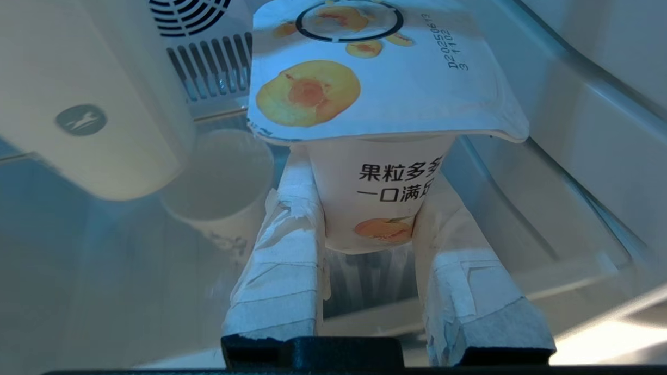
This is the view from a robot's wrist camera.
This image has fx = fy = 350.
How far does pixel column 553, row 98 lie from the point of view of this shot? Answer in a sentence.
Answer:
The z-distance from the camera to pixel column 553, row 98 is 12.2cm.
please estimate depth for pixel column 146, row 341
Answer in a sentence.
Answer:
From where the picture was taken, pixel column 146, row 341 is about 25.8cm away.
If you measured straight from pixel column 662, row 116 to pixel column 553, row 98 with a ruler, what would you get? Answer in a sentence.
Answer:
The distance from pixel column 662, row 116 to pixel column 553, row 98 is 3.5cm.
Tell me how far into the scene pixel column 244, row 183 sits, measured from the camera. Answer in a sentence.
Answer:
Looking through the camera, pixel column 244, row 183 is about 21.9cm away.
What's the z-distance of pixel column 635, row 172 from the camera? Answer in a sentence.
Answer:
From the viewpoint of this photo, pixel column 635, row 172 is 10.2cm away.
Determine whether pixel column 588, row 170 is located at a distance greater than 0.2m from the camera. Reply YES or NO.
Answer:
NO
